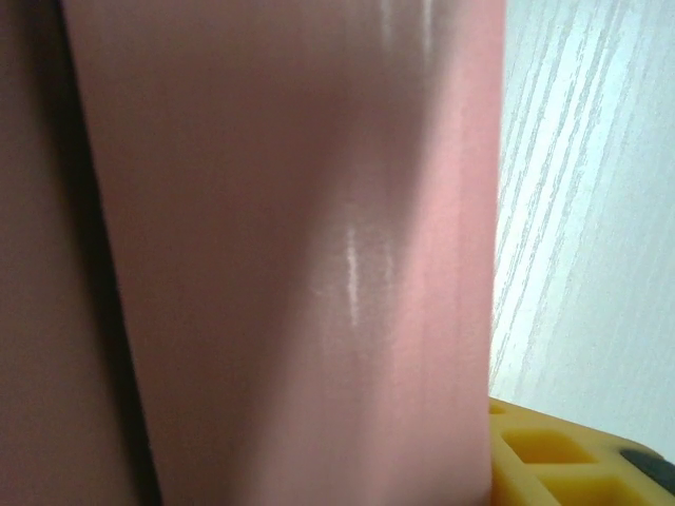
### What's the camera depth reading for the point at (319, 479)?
About 5.1 centimeters.

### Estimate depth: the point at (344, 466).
About 5.1 centimeters.

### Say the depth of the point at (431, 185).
About 4.4 centimeters.

